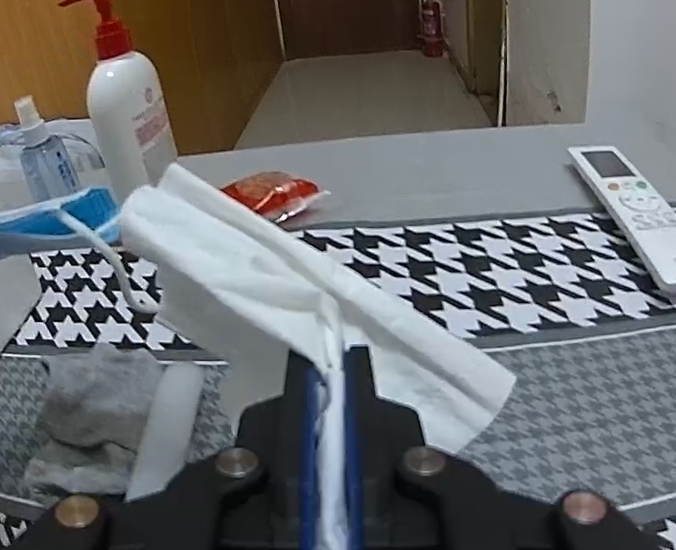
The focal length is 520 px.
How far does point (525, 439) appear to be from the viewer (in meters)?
0.222

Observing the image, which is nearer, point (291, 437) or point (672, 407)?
point (291, 437)

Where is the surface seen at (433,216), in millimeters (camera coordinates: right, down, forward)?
(70, -42, 379)

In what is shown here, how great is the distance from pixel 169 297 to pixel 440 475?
89mm

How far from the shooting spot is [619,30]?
3.449 ft

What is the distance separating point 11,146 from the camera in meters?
1.318

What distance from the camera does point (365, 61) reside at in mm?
3425

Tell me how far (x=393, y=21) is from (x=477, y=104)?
4.315 ft

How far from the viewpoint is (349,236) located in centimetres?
37.2

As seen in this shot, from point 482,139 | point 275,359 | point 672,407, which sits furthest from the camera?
point 482,139

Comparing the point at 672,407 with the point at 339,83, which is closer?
the point at 672,407

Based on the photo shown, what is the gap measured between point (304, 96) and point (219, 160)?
103.13 inches

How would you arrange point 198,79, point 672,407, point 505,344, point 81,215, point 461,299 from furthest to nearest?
point 198,79 > point 461,299 > point 505,344 > point 672,407 > point 81,215

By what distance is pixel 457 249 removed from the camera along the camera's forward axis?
1.128 ft

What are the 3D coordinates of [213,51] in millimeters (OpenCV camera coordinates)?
(-553, -984, 2118)

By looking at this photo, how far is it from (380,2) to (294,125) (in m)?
1.517

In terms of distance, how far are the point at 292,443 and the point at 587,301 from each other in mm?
258

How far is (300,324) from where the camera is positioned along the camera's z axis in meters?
0.126

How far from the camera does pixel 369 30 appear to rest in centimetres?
350.1

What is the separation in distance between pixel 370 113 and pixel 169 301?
103.39 inches

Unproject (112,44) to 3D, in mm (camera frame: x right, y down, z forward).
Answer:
(-157, -157, 313)

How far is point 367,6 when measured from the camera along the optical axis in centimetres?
339.0
